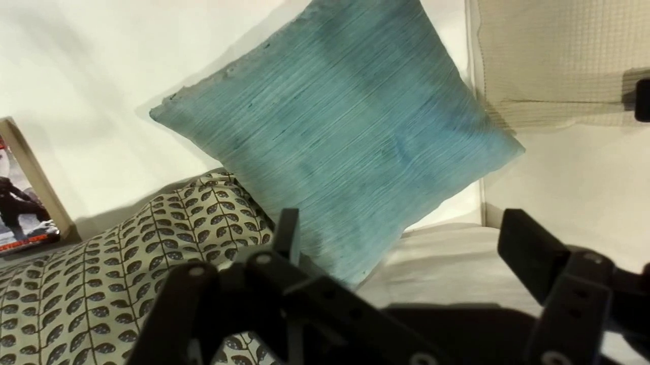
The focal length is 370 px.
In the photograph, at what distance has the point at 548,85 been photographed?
0.531 metres

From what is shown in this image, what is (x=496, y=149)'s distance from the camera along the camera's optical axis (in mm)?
570

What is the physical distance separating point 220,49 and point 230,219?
23.2 centimetres

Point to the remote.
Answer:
(643, 100)

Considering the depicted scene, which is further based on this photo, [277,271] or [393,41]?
[393,41]

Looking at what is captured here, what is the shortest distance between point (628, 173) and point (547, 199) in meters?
0.148

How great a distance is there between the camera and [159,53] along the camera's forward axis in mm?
495

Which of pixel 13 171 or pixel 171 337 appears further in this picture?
pixel 13 171

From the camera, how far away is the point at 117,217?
558 millimetres

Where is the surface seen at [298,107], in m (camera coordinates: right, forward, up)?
(-0.038, 0.475, 0.098)

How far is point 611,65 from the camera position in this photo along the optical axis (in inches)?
17.70

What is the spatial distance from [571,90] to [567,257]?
1.596 feet

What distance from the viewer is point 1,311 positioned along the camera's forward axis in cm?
39.0

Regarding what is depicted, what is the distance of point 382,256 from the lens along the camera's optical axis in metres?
0.628

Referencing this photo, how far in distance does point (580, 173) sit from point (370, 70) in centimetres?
36.3

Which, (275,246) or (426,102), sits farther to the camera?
(426,102)

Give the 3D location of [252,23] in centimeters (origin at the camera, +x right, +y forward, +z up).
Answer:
(-10.3, 50.8, 21.9)

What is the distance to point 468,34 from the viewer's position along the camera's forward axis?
58.1cm
